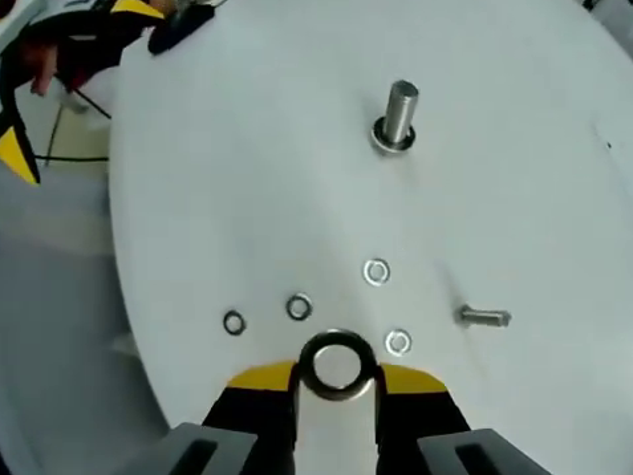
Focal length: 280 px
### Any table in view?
yes

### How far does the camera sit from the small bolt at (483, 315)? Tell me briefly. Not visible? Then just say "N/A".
149 mm from the camera.

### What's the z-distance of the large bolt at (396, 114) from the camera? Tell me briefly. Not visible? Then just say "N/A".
About 172 mm from the camera.

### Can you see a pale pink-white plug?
no

